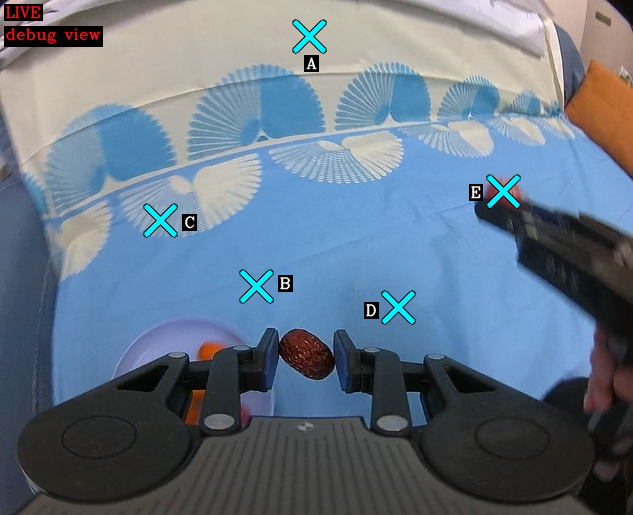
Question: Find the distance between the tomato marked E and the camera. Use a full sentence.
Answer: The distance between the camera and the tomato marked E comes out to 7 inches.

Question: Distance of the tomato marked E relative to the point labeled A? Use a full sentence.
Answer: The estimated distance from the tomato marked E to the point labeled A is 19 inches.

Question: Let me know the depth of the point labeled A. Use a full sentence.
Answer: The z-distance from the camera to the point labeled A is 17 inches.

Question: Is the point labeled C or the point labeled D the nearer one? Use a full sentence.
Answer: Comparing how far the point labeled C and the point labeled D are from the camera, the nearer is the point labeled D.

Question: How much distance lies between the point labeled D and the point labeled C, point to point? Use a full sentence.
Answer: Going straight from the point labeled D to the point labeled C covers 16 inches.

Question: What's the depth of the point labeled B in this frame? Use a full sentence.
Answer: The distance from the camera to the point labeled B is 15 inches.

